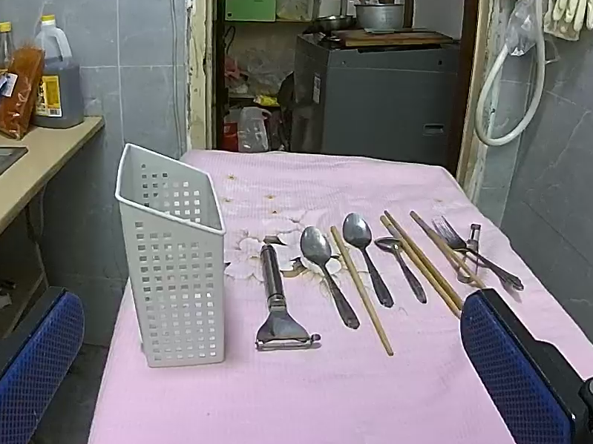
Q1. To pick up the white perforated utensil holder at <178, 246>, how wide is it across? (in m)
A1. 0.072 m

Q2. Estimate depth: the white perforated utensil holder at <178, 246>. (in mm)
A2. 322 mm

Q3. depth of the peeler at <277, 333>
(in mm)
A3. 411 mm

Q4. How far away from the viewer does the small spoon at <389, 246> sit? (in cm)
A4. 56.0 cm

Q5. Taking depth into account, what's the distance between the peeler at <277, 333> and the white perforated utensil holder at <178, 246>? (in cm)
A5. 15.2 cm

